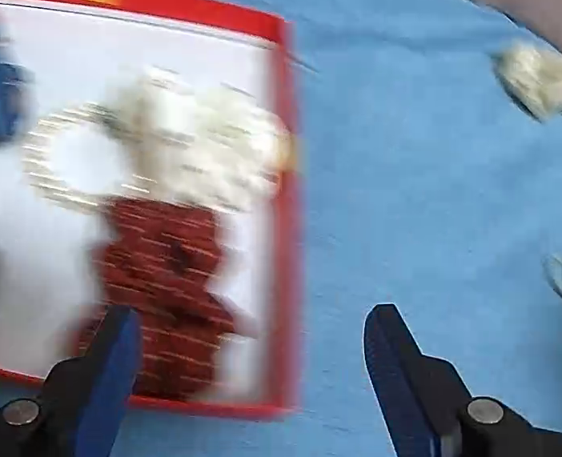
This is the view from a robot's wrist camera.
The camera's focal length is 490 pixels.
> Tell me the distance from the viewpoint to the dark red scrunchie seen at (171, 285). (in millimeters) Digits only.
187
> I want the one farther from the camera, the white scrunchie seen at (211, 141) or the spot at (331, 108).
spot at (331, 108)
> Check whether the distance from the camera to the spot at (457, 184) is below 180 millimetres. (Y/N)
N
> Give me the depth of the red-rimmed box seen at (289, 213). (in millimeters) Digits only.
238
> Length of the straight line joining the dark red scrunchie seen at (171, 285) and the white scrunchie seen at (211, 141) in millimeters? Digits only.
81
